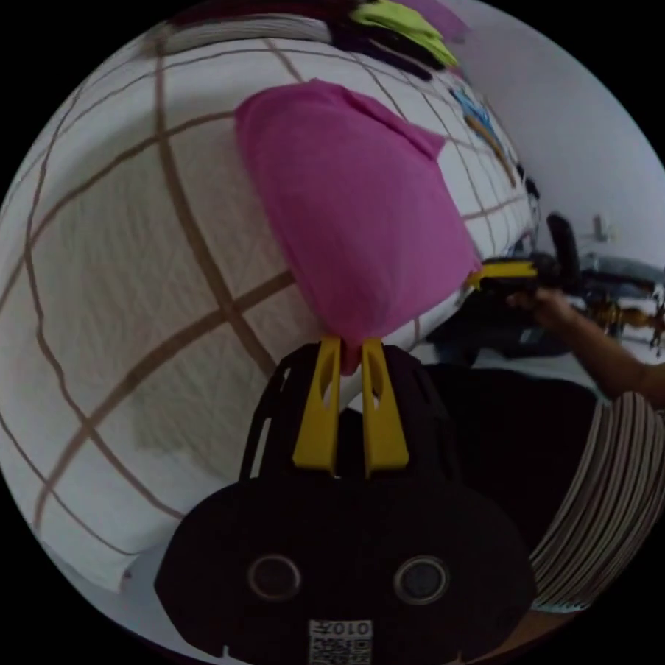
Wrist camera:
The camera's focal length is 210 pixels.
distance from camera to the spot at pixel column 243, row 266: 6.5 in
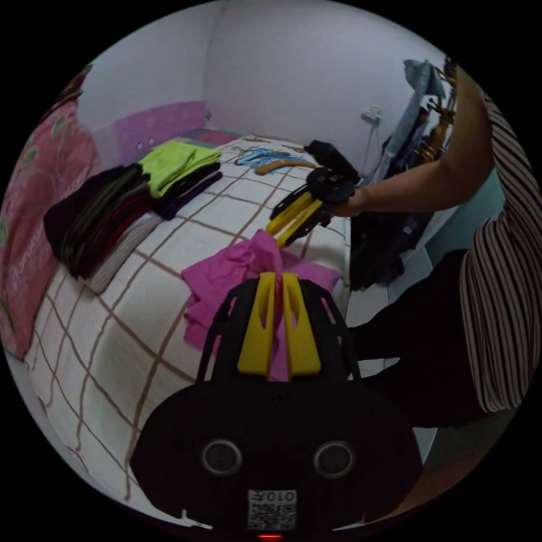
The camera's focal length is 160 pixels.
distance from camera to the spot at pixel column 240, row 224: 20.4 in
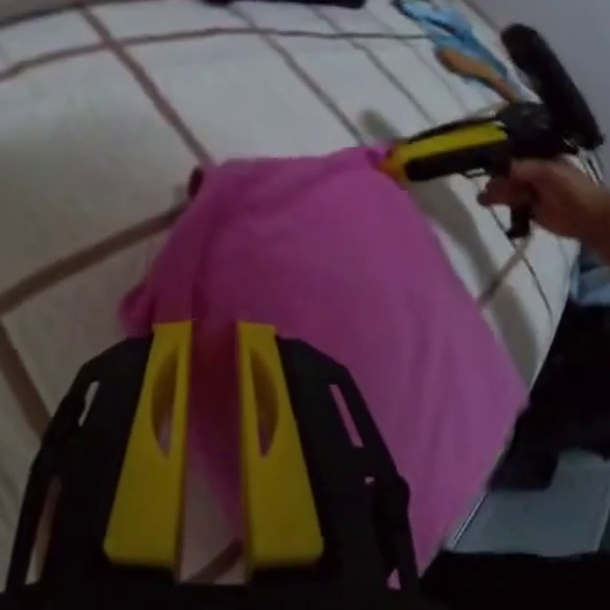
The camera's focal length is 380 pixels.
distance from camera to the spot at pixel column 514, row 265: 20.6 in
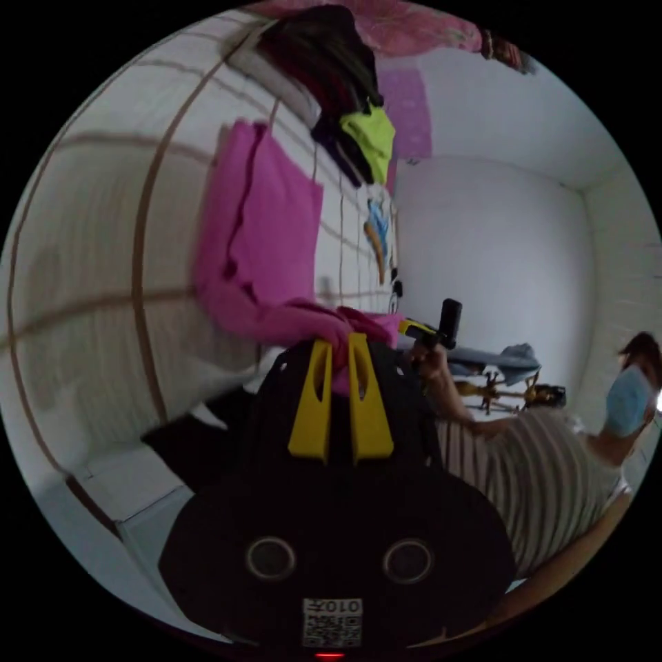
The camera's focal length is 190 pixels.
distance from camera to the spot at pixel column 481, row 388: 38.9 in
